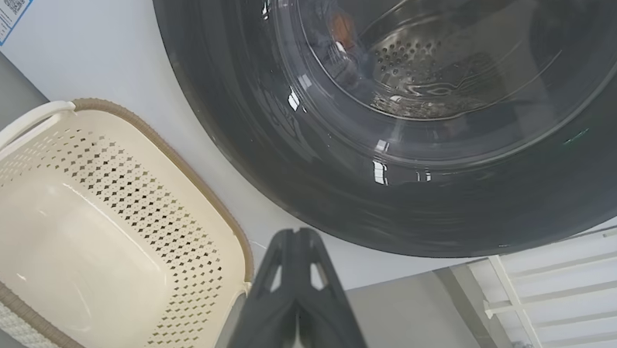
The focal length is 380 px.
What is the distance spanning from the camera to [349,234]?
0.396 m

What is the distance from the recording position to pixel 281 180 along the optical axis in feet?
1.226

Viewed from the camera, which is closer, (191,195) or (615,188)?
(615,188)

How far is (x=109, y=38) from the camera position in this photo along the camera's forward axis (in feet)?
1.216

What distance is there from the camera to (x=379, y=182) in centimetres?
38.9

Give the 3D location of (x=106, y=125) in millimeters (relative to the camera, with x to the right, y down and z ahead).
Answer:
(-214, -52, 398)

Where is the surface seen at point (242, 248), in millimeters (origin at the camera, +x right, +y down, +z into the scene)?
(-81, 92, 469)

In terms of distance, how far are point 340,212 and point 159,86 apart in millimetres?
228

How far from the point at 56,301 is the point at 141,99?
0.778 ft

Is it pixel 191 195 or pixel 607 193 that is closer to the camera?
pixel 607 193

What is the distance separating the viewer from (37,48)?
15.63 inches

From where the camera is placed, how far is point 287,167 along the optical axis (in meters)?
0.370

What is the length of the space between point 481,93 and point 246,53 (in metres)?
0.217

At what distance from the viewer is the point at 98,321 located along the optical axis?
0.429 metres

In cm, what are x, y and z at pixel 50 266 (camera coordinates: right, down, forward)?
(-28.3, 10.2, 40.9)

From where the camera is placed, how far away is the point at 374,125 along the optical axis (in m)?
0.390

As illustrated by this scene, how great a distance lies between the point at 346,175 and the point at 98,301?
324 millimetres

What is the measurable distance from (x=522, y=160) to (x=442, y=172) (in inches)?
2.75

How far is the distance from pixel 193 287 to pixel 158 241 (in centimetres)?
7.5

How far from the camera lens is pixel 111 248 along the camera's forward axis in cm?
47.2
